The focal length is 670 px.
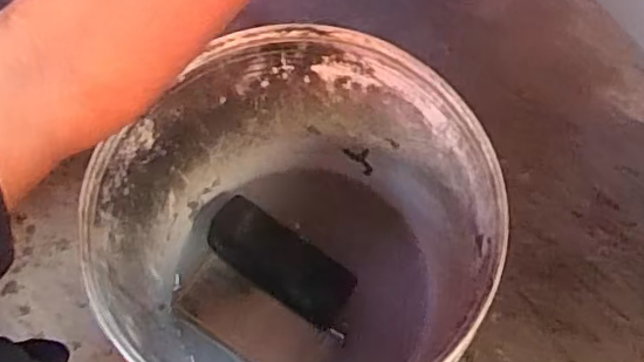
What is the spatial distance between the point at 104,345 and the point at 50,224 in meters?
0.162

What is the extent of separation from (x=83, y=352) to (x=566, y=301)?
0.528 m

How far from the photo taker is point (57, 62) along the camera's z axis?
324mm

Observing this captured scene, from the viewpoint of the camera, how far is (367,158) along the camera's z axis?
65.2 cm

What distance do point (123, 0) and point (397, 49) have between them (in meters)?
0.242

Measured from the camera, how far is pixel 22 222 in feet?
2.547

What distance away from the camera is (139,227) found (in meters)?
0.561

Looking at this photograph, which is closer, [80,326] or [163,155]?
[163,155]

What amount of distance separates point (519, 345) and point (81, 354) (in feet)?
1.537

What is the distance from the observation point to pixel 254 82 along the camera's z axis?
0.560m

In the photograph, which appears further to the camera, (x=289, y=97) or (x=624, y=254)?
(x=624, y=254)

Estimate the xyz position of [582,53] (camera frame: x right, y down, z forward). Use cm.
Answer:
(34.4, -16.9, 87.3)

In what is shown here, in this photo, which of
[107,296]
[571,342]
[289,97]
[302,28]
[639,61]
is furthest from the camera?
[639,61]

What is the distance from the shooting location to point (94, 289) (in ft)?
1.424

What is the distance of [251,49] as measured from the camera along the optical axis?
52.7 cm

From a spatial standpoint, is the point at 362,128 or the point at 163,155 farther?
the point at 362,128

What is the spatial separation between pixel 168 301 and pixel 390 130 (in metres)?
0.260

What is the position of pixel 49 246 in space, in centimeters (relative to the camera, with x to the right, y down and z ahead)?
(-30.9, 7.4, 76.6)

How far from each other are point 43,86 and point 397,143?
0.341 meters

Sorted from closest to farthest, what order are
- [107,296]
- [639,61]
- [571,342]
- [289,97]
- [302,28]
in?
[107,296] → [302,28] → [289,97] → [571,342] → [639,61]

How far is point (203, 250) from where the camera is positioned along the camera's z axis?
2.180 ft

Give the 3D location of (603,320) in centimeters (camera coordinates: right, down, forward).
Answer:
(31.4, 15.5, 73.4)

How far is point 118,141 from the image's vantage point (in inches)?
19.33
